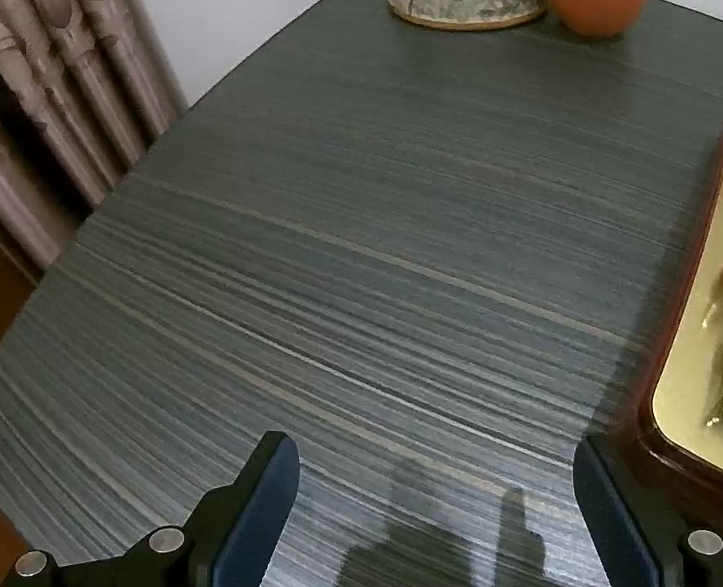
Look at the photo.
Q: what is distance of the dark table at pixel 350,246 to the camera
[millimeters] Answer in JSON.
A: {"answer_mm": 236}
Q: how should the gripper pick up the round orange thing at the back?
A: gently, around its sides
Q: Which one is farther, camera-wise: point 616,230 or point 694,550? Answer in JSON.
A: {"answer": "point 616,230"}
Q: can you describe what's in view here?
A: a dark grey table with thin, pale streaks fills most of the view, with two black gripper fingers reaching in from the bottom. a glossy reddish-brown item with a gold-coloured face is cut off at the right, and the bottom of a mottled grey object sits beside something round and orange at the top. there's a pinkish-brown curtain and a pale wall behind the table.
